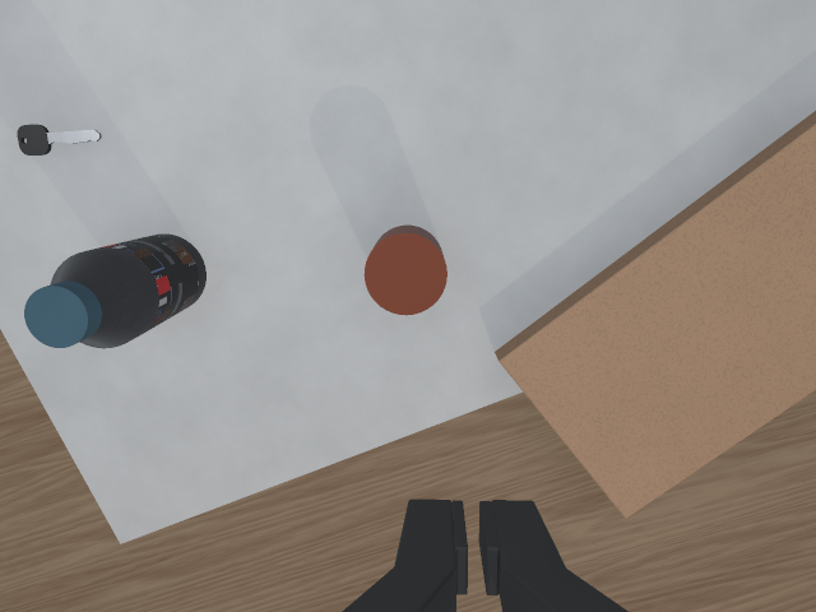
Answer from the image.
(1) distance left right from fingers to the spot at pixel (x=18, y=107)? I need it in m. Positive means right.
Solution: -0.272
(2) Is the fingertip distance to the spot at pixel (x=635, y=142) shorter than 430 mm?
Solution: yes
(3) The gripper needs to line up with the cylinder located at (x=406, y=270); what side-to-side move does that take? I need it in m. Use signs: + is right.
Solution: -0.022
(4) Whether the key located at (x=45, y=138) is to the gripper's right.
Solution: no
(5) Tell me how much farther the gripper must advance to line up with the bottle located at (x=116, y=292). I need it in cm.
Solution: 17.6
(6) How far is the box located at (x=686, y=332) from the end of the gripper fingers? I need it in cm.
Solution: 30.8
